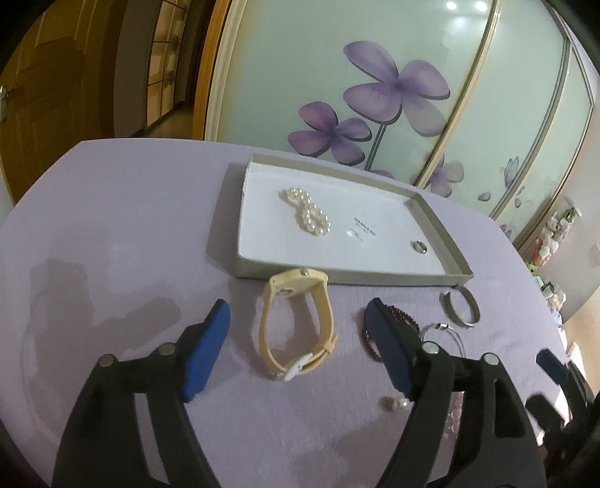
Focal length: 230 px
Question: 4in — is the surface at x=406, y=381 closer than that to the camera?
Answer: yes

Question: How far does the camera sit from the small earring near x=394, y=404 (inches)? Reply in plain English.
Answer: The range from the camera to the small earring near x=394, y=404 is 5.4in.

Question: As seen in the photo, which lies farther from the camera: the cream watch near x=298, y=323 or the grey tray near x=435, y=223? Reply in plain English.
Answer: Of the cream watch near x=298, y=323 and the grey tray near x=435, y=223, the one farther from the camera is the grey tray.

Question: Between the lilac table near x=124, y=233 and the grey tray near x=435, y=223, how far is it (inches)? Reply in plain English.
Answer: Taking depth into account, the grey tray near x=435, y=223 and the lilac table near x=124, y=233 are 16.4in apart.

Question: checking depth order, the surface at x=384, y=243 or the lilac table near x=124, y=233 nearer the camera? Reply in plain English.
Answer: When the surface at x=384, y=243 and the lilac table near x=124, y=233 are compared by distance to the camera, the closer is the lilac table near x=124, y=233.

